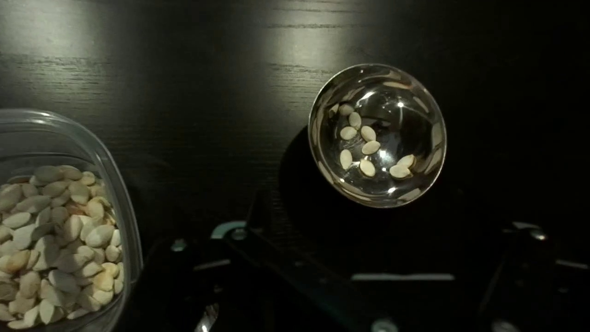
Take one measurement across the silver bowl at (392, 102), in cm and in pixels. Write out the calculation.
Physical size ≈ 12.1 cm
Opposite edges: (325, 84), (429, 187)
Apparent size = sqrt((429 - 325)^2 + (187 - 84)^2) = 146 px
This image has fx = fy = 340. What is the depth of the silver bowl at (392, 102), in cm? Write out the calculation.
Depth = focal length * physical size / apparent size = 340 * 12.1 / 146 = 28.2 cm
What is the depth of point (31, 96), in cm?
28.8
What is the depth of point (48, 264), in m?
0.246
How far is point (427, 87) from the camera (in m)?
0.360
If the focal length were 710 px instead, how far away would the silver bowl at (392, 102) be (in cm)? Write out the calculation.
Depth = focal length * physical size / apparent size = 710 * 12.1 / 146 = 58.8 cm
